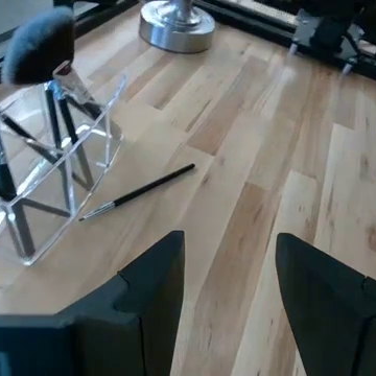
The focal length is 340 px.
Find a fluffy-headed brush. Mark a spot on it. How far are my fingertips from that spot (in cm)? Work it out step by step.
Where the fingertips would meet: at (237, 250), depth ~ 11.0 cm
Fluffy-headed brush: at (42, 48), depth ~ 24.7 cm
Forward = object depth - fingertip depth = 24.7 - 11.0 = 13.7 cm
Right of the fingertips ~ -13.1 cm
Down from the fingertips ~ -12.4 cm
Distance = sqrt(forward**2 + right**2 + down**2) = sqrt(13.7**2 + (-13.1)**2 + (-12.4)**2) = 22.7 cm
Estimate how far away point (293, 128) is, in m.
0.473
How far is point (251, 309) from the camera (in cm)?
28.2
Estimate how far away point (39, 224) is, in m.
0.295
